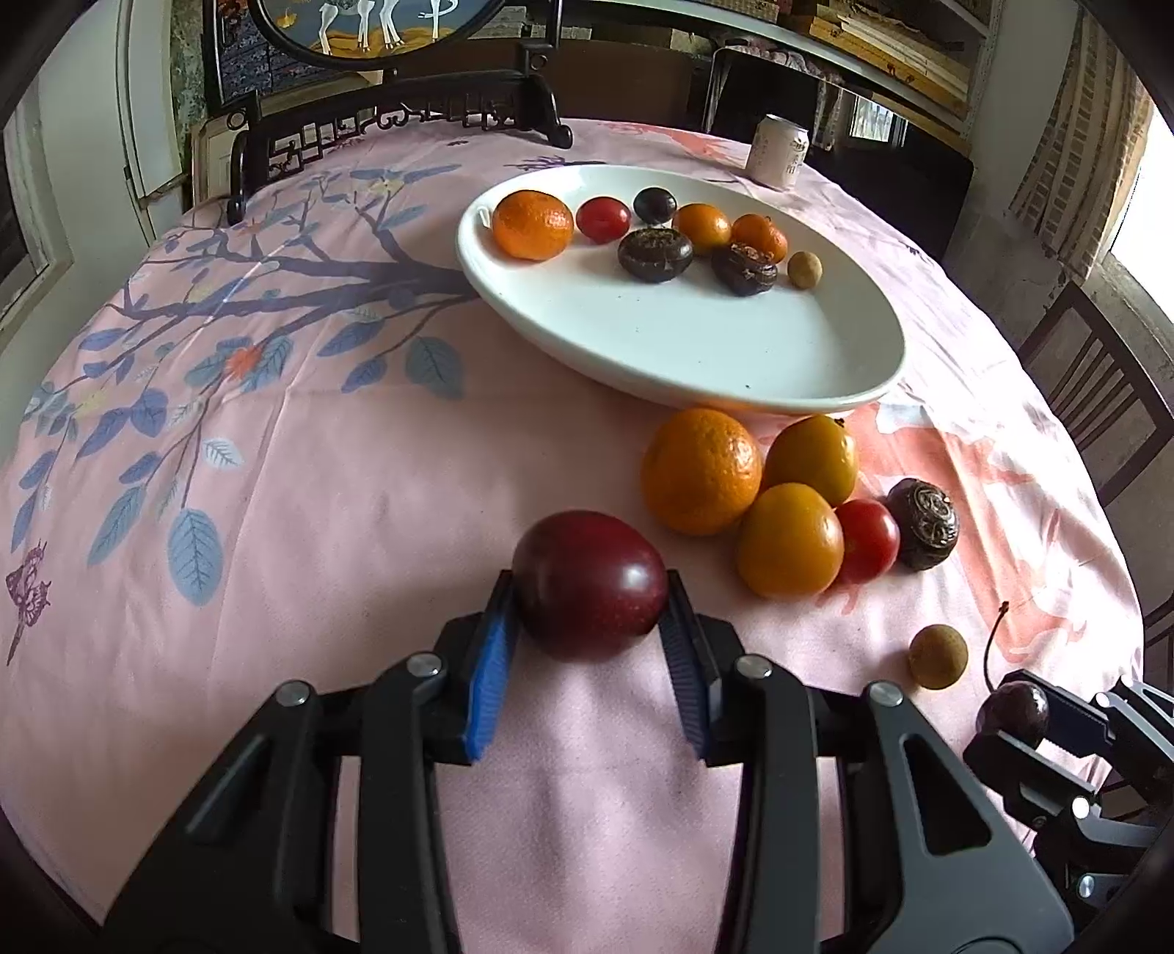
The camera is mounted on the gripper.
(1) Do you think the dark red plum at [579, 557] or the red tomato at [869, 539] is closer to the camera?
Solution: The dark red plum.
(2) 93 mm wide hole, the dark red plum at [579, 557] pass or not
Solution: Yes.
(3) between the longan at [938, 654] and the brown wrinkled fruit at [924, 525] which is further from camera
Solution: The brown wrinkled fruit.
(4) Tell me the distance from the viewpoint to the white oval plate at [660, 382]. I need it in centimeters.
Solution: 14.6 cm.
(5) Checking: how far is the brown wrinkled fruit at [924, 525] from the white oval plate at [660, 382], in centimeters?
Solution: 12.2 cm.
